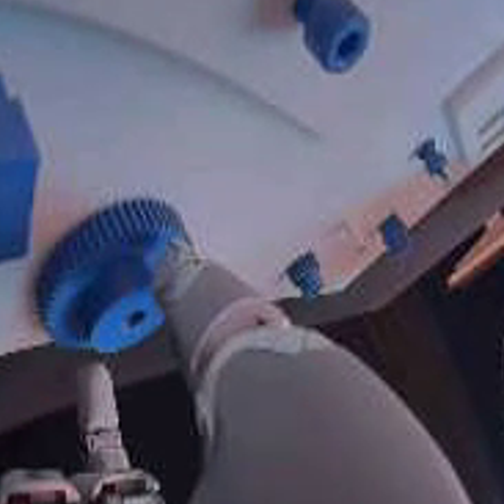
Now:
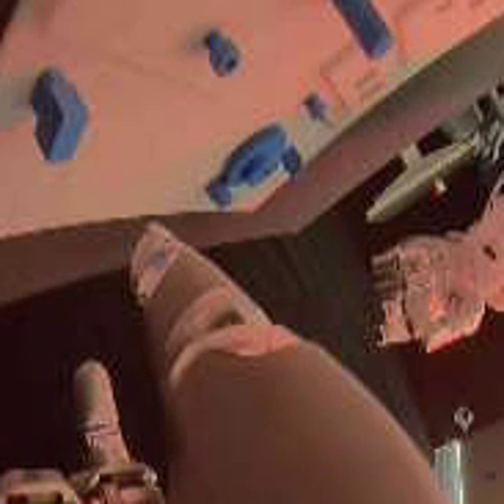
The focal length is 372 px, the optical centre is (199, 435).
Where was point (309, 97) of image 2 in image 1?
[425, 146]
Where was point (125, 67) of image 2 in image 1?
[133, 60]
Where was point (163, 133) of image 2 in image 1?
[225, 194]
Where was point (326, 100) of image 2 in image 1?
[444, 149]
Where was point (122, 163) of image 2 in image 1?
hidden
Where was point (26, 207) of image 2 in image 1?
[10, 319]
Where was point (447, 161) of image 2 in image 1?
out of view
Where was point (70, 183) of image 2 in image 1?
hidden
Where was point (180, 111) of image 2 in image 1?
[250, 156]
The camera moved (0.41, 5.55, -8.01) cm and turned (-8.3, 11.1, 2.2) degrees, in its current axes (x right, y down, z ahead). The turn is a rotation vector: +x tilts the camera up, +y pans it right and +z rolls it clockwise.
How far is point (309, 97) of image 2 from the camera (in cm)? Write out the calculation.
Same point in image 1: (425, 146)
Lens distortion: too large to triangulate
Depth by eye ≈ 24.8 cm
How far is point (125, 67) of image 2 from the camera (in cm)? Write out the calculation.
Same point in image 1: (133, 60)
Lens distortion: too large to triangulate
Depth by eye ≈ 13.1 cm
